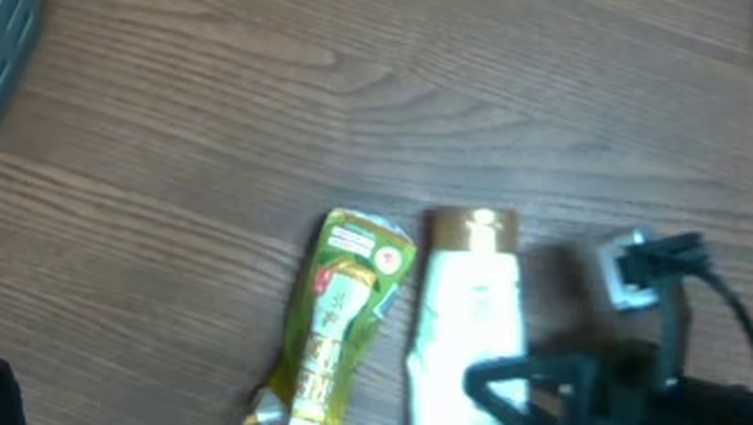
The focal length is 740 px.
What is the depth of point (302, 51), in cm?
47.1
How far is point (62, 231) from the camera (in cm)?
43.1
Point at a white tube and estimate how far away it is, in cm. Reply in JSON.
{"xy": [471, 323], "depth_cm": 40.8}
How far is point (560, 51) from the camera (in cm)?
49.2
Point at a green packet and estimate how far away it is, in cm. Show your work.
Location: (363, 252)
Opposite edges: (288, 322), (364, 354)
Span in the image = sqrt((364 - 288)^2 + (354 - 322)^2) = 82 px
Actual span: about 4.5 cm
Distance from the camera = focal length * actual span / span in the image = 740 * 4.5 / 82 = 40.6 cm
